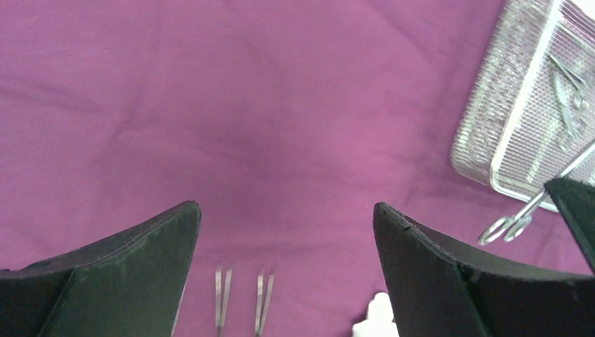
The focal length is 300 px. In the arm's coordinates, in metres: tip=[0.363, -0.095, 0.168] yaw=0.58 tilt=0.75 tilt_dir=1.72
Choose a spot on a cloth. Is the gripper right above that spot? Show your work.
Cloth: at (281, 126)
Going straight down, the gripper lands at: (234, 157)
Error right in the picture ≈ 0.047 m
Error up in the picture ≈ 0.028 m
Picture right, in the arm's axes = (cos(yaw), sin(yaw)) = (cos(0.58), sin(0.58)) = (0.836, 0.548)
Picture up, in the arm's axes = (-sin(yaw), cos(yaw)) = (-0.548, 0.836)
Move = error right × picture right + error up × picture up = 0.047 × (0.836, 0.548) + 0.028 × (-0.548, 0.836) = (0.024, 0.049) m
Goal = tip + move = (0.363, -0.095) + (0.024, 0.049) = (0.387, -0.046) m
Distance to move = √(0.024² + 0.049²) = 0.055 m
Lined up (within 0.02 m)? 0.055 ≥ 0.02, so no
